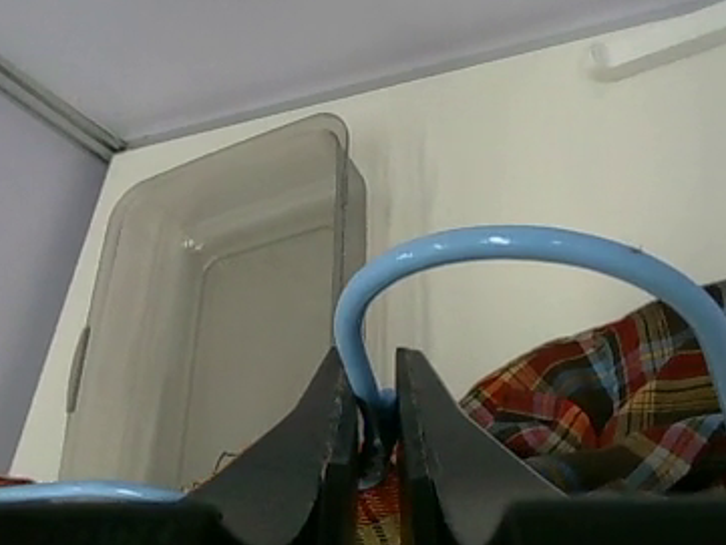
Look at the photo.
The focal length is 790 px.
Q: Depth estimate for the spot at pixel [574, 57], please. Give it in centimeters. A rough figure will do. Write numbers in words.
A: seventy-five centimetres
Q: Give me the range from the camera to the spot at pixel [184, 461]. Give it in centimeters. A rough figure will do. Write numbers in words.
A: seventy-nine centimetres
Q: Please tell me the depth of the spot at pixel [9, 177] as seen from the camera. Give it in centimeters. A rough figure will do. Write numbers in words.
A: one hundred centimetres
Q: What distance separates the spot at pixel [457, 447] from the camera in centimeters? A rough figure will do. Write numbers in words.
A: ten centimetres
Q: I'd like the distance from the camera to the spot at pixel [125, 113]. Give it in centimeters. A rough figure will do. Write numbers in words.
A: one hundred four centimetres
Q: is the spot at pixel [17, 226] further away than 70 centimetres from cam
A: yes
